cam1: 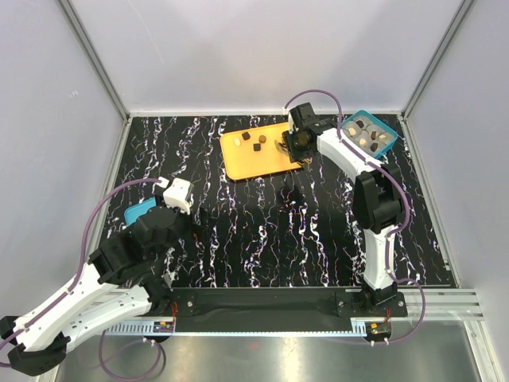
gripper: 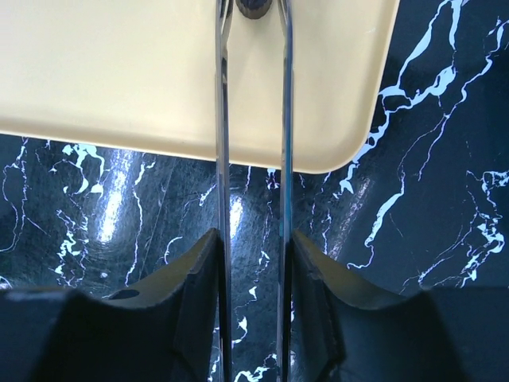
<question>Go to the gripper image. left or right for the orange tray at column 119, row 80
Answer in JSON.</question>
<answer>{"answer": "left"}</answer>
